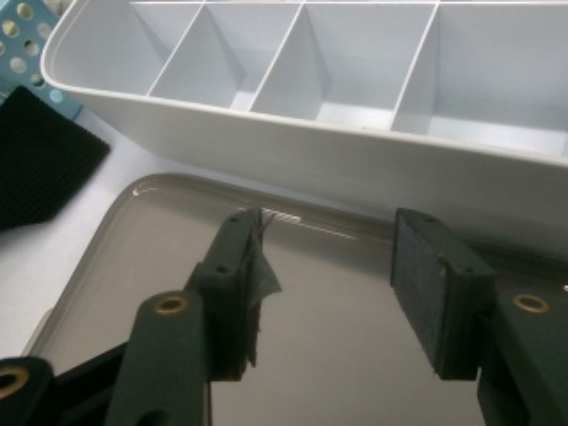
distance camera to pixel <419, 306>	8.5 centimeters
farther item, pixel <457, 50> vs pixel <547, 213>	Pixel <457, 50>
d(pixel <547, 213>, pixel <419, 306>)	6.2 centimeters
